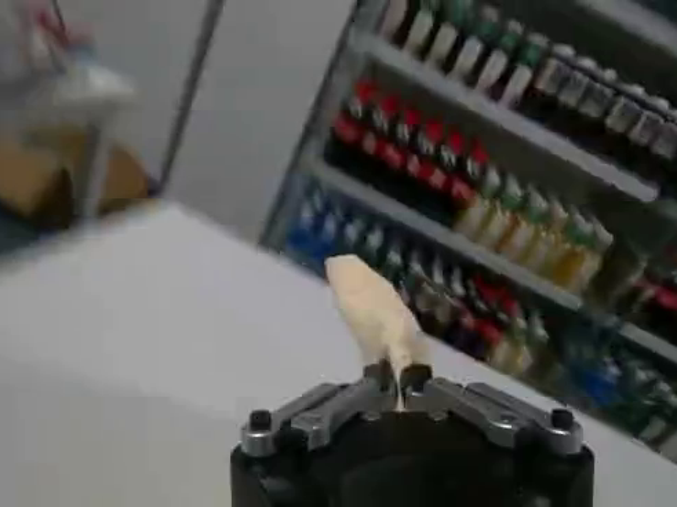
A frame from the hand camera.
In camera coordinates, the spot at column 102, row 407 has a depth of 0.32m.
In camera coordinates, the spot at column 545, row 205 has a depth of 1.24m.
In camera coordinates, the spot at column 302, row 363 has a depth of 0.45m.
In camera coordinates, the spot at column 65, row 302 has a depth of 0.39m.
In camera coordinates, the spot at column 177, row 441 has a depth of 0.32m.
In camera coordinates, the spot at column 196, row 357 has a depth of 0.39m.
